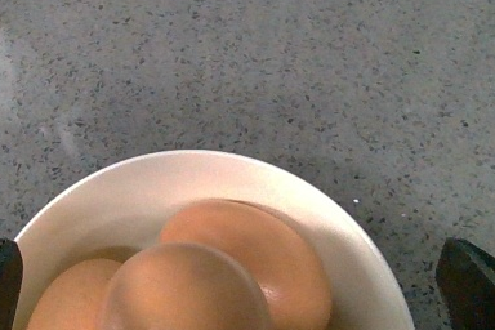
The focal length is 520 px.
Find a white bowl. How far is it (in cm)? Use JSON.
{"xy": [92, 210], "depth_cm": 16.1}
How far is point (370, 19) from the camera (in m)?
0.253
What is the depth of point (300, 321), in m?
0.145
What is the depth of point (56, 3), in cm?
27.6
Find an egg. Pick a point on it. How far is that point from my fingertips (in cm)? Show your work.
Where the fingertips would meet: at (218, 254), depth ≈ 10.0 cm
Egg: at (286, 268), depth ≈ 14.7 cm
Ahead = object depth - fingertip depth = 14.7 - 10.0 = 4.7 cm
Right of the fingertips ≈ 2.3 cm
Down from the fingertips ≈ 1.5 cm
Straight-line distance = sqrt(ahead^2 + right^2 + down^2) = sqrt(4.7^2 + 2.3^2 + 1.5^2) = 5.4 cm
